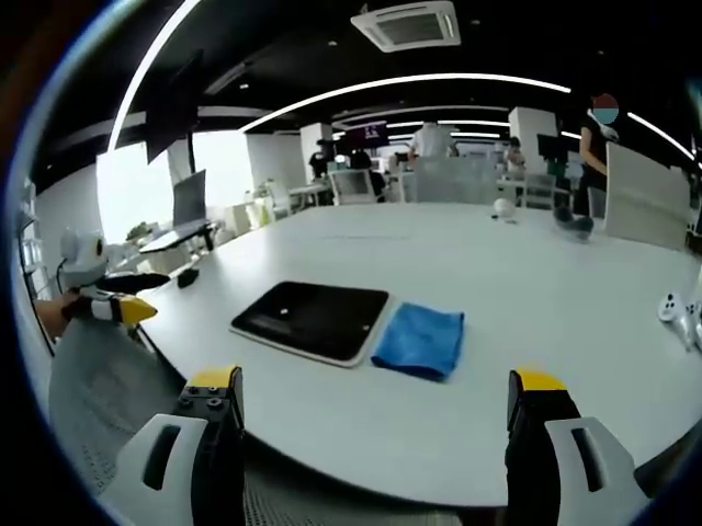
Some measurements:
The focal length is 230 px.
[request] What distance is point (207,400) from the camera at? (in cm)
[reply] Point (207,400) sits about 6.7 centimeters away.
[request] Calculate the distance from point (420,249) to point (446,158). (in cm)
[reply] It's about 82.4 centimeters.
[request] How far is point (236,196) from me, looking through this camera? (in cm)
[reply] Close to 457.3 centimeters.
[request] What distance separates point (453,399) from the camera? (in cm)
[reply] Somewhere near 18.3 centimeters.
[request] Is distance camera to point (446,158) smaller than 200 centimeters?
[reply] Yep.
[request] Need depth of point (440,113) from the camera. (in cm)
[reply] 495.8 centimeters or so.
